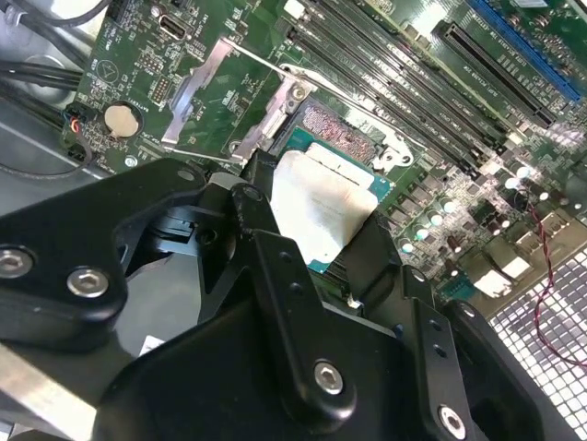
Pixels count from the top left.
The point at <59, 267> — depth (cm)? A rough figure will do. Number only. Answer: 6
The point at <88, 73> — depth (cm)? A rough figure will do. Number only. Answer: 21
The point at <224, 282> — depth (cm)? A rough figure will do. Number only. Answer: 10
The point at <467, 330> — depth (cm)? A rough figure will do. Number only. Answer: 11
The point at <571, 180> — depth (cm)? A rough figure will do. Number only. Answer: 25
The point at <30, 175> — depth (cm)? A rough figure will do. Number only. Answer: 20
